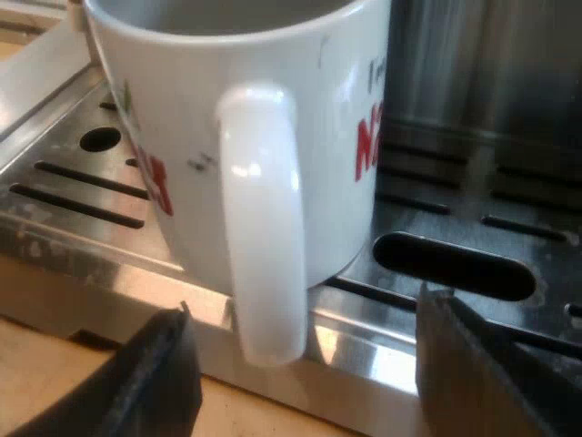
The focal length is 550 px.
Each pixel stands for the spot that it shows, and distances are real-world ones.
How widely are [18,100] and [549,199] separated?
0.843 feet

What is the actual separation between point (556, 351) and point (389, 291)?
2.15 inches

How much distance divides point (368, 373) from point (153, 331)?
0.273 ft

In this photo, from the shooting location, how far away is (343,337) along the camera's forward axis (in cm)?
17.9

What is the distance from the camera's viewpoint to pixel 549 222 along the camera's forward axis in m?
0.211

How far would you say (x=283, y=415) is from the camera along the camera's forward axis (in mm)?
213

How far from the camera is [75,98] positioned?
0.282 m

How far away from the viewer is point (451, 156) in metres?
0.242

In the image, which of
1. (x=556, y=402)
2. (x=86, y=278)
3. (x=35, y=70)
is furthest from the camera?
(x=35, y=70)

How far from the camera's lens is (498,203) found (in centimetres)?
22.1

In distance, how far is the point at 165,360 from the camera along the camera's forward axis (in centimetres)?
10.4

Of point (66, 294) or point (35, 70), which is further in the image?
point (35, 70)

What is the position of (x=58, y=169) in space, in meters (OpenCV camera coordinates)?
(-0.103, -0.025, 0.241)

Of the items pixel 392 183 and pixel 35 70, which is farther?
pixel 35 70

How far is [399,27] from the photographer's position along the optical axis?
224 mm

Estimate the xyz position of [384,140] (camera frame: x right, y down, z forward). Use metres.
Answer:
(0.038, -0.039, 0.249)

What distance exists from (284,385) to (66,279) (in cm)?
8.6

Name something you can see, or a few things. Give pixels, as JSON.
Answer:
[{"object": "espresso machine", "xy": [473, 73]}]
